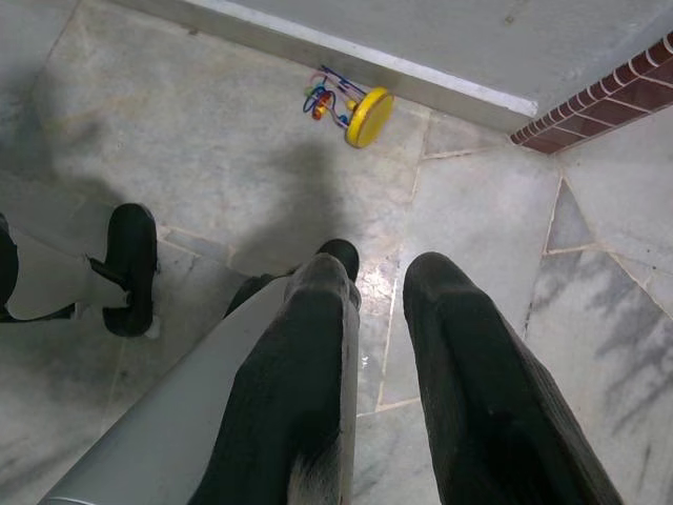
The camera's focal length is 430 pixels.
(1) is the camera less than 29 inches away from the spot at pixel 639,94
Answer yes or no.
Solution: yes
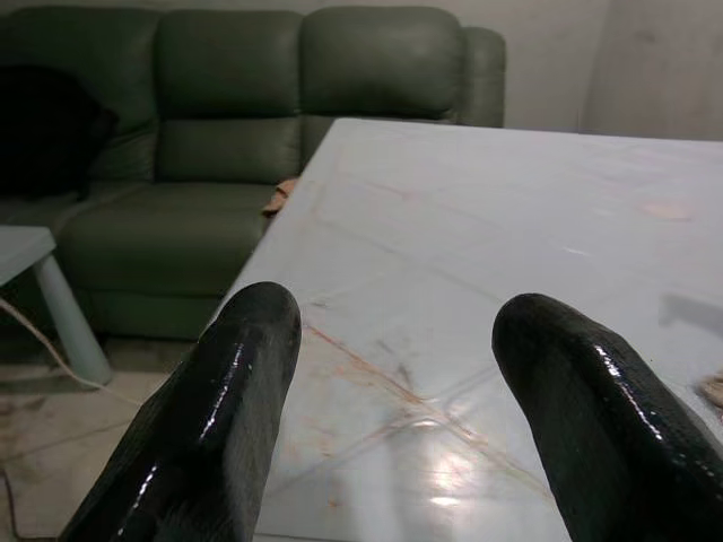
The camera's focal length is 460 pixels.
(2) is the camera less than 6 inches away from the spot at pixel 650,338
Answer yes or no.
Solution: no
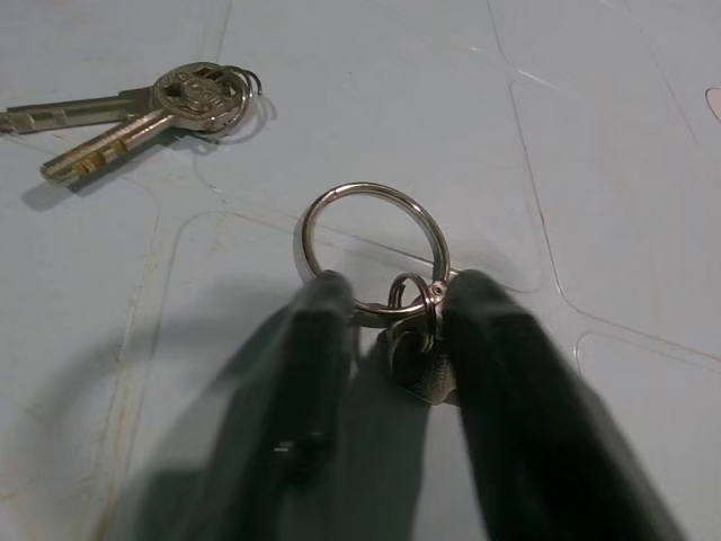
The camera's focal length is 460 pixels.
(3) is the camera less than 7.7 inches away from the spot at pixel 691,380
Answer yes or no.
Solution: yes
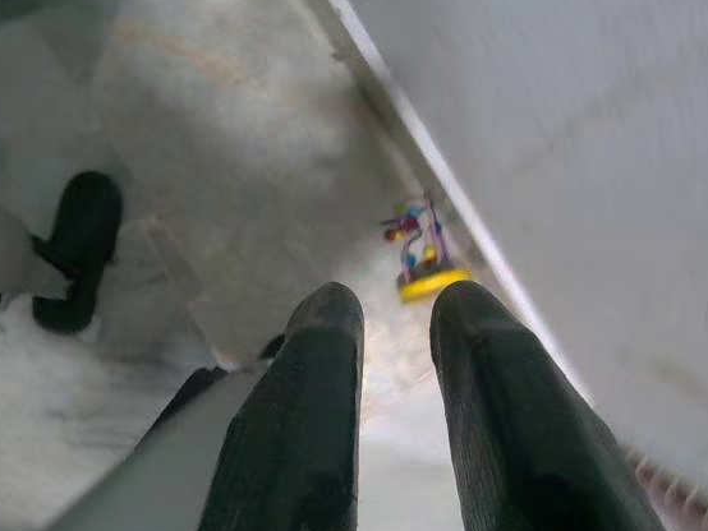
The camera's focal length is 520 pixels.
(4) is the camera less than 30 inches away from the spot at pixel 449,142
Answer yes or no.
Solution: yes
